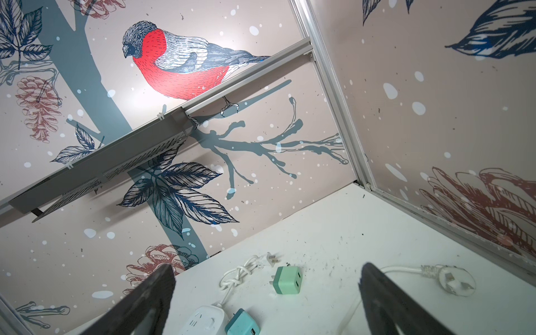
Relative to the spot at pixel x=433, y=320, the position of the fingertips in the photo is higher.
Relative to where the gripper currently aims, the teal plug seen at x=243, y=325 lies 38 mm left and 271 mm down.
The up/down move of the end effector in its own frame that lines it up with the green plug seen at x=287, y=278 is 247 mm down.
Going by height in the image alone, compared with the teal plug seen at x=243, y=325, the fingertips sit higher.
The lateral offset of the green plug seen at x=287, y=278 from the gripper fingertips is 41 mm right.
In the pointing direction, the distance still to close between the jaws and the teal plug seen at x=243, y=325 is 103 mm.
